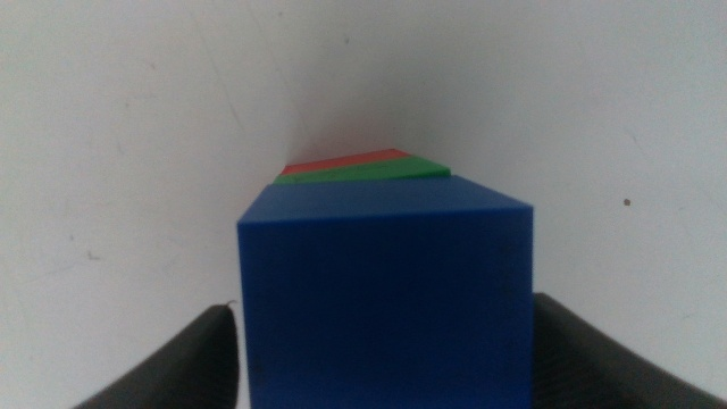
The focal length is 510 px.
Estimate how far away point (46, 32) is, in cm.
21.3
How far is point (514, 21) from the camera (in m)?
0.222
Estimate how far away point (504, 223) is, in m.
0.087
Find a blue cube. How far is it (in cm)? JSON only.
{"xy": [386, 297], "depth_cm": 8.7}
